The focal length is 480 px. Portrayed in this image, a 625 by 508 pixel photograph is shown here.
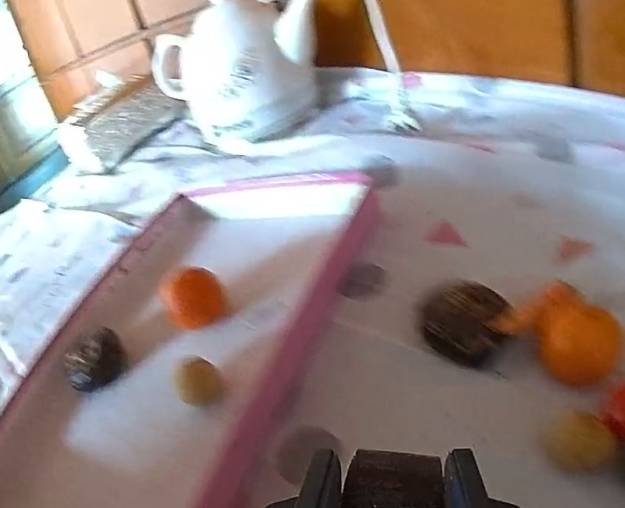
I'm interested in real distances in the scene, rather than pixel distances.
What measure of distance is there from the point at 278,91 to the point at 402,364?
37.0 centimetres

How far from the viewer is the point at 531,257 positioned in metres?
0.275

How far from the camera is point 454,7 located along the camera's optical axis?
44.1 centimetres

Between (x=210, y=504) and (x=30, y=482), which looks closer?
(x=210, y=504)

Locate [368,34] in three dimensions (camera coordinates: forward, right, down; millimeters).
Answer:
(533, 57, -265)

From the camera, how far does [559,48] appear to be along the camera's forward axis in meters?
0.391

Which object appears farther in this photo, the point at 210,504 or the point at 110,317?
the point at 110,317

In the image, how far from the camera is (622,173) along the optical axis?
0.286m

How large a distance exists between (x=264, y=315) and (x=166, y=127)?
1.827 feet

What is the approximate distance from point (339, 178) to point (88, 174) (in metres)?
0.533

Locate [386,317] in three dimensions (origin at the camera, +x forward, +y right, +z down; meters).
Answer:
(0.265, 0.041, 0.035)

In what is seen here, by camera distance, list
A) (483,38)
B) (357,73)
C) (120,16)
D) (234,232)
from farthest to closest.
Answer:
(120,16) → (357,73) → (483,38) → (234,232)

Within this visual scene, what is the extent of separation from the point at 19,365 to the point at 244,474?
0.270m

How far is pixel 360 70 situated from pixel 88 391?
0.462m

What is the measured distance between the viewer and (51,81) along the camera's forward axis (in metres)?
1.304

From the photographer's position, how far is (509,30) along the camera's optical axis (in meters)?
0.416

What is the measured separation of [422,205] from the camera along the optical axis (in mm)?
340

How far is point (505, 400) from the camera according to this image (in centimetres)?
20.4

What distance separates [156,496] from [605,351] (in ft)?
0.743

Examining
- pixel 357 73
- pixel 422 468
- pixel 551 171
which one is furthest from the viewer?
pixel 357 73

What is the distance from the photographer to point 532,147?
327mm

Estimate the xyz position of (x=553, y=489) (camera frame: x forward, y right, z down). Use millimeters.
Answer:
(162, 98, 95)

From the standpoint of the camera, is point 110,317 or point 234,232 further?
point 234,232
